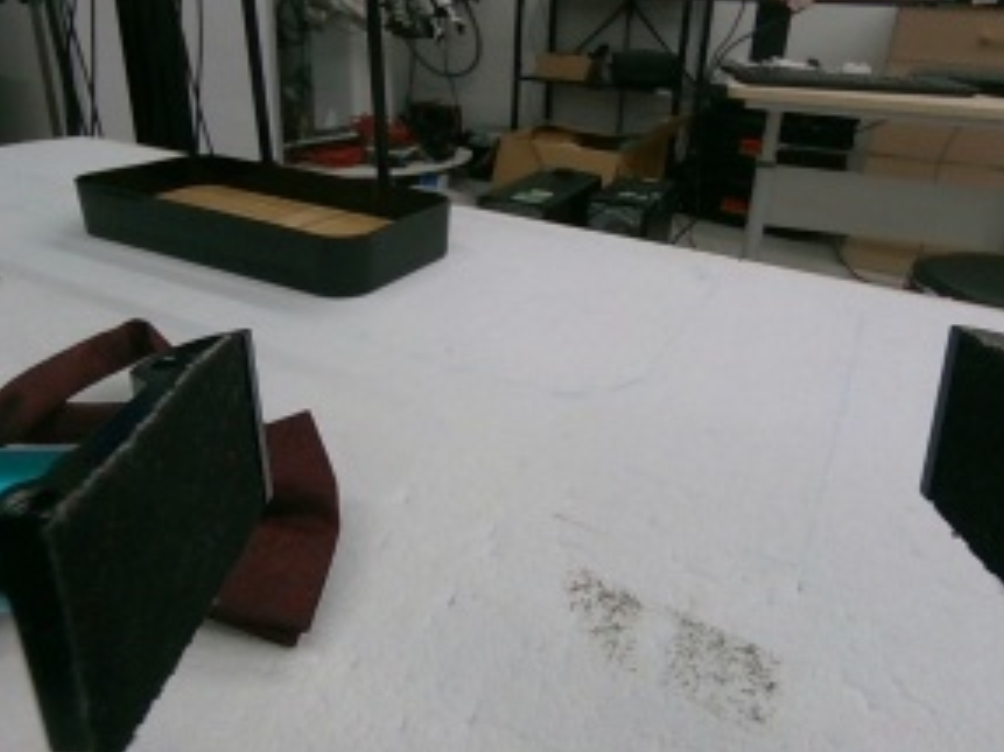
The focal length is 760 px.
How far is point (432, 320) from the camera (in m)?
0.34
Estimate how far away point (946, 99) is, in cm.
132.8
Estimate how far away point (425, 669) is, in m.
0.16
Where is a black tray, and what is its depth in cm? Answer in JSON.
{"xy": [337, 267], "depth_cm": 35.0}
